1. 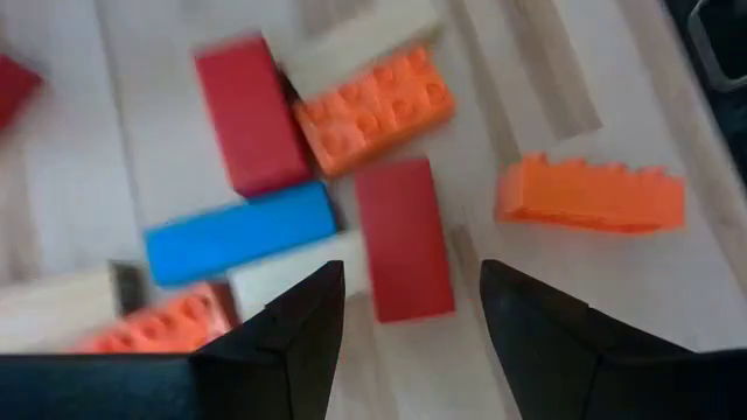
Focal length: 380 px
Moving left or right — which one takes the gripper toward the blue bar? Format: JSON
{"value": "left"}
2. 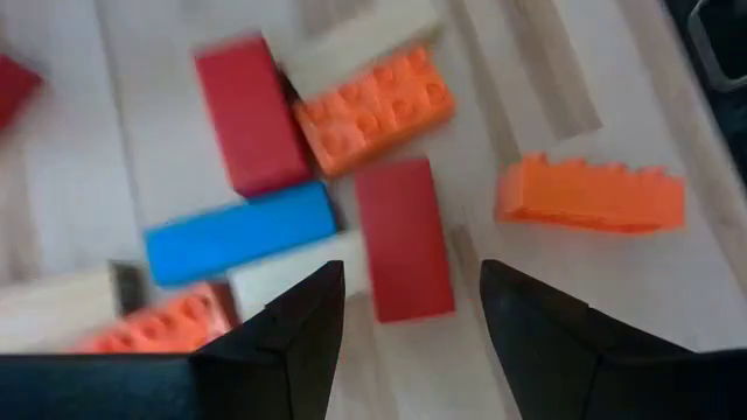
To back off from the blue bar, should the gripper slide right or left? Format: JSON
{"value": "right"}
